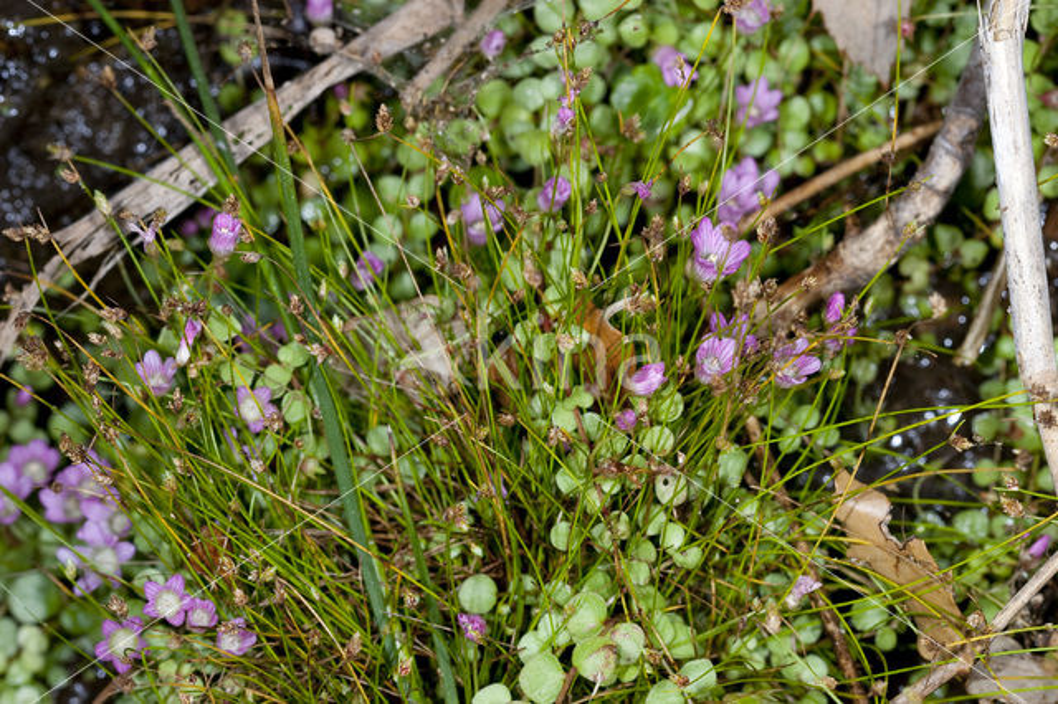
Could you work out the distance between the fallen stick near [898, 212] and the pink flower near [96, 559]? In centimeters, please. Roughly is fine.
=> 22 cm
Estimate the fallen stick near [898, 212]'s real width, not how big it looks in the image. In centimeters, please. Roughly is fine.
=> 1 cm
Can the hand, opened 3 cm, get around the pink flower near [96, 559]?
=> Yes
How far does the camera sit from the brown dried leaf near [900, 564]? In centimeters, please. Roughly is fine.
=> 29 cm
